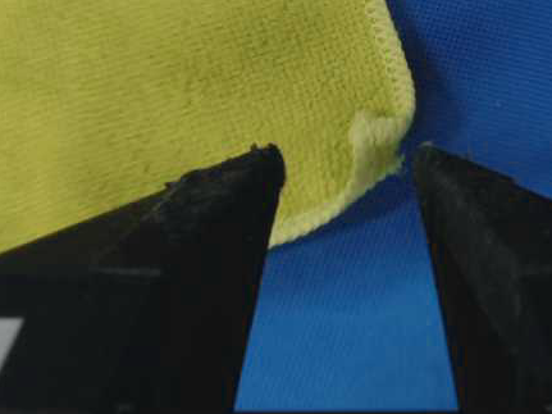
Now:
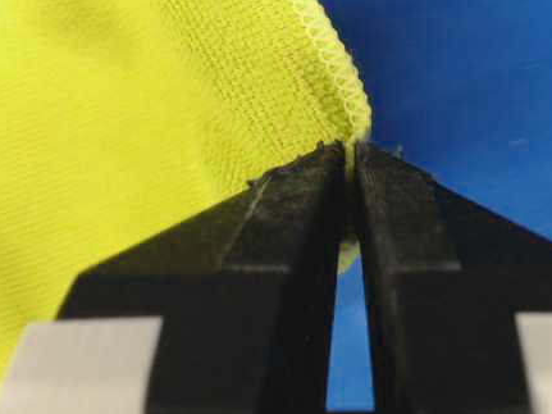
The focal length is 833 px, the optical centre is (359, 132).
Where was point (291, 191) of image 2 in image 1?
on the gripper
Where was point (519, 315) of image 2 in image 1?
on the gripper
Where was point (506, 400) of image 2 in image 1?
on the gripper
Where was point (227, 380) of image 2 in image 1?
on the gripper
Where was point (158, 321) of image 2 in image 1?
on the gripper
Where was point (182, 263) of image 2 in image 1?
on the gripper
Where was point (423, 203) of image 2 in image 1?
on the gripper
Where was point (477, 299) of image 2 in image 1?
on the gripper
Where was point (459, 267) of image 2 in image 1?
on the gripper
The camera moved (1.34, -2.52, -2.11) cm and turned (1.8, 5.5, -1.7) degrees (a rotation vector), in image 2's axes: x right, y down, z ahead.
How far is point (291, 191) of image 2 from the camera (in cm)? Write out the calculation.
Same point in image 1: it moves with the camera, so can't triangulate
Depth ≈ 11.9 cm
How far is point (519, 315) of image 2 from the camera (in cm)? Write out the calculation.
Same point in image 1: it moves with the camera, so can't triangulate
Depth ≈ 8.0 cm
